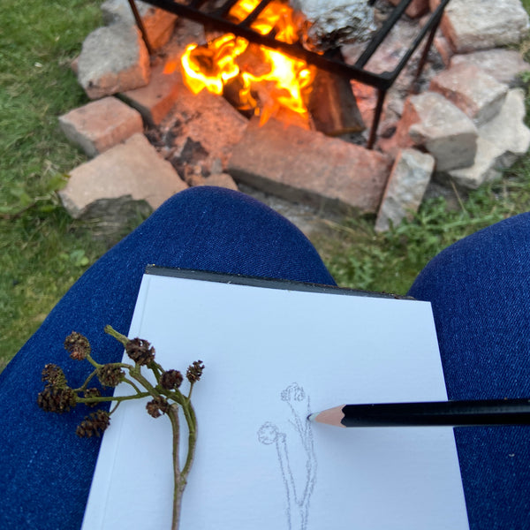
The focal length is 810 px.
[INFO] the pencil wood tip located at (329, 416) size along longest axis (inches): 0.7
[INFO] width across the dried seed head located at (56, 399) (inches): 0.5
[INFO] approx. length of the dried seed head located at (56, 399) (inches): 0.7
[INFO] estimated width of the pencil wood tip located at (329, 416) (inches): 0.3
